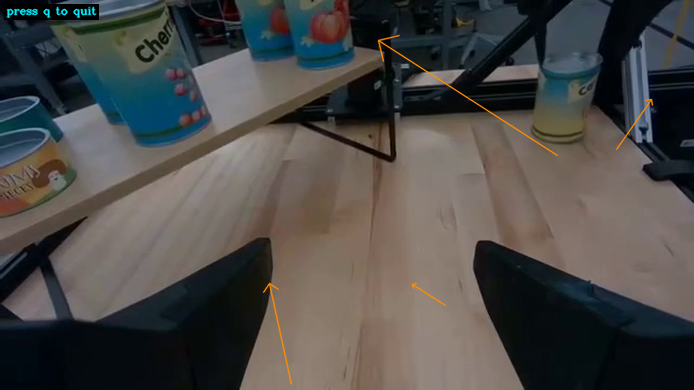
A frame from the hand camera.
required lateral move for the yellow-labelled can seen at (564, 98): right
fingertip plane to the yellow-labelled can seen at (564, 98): 0.36m
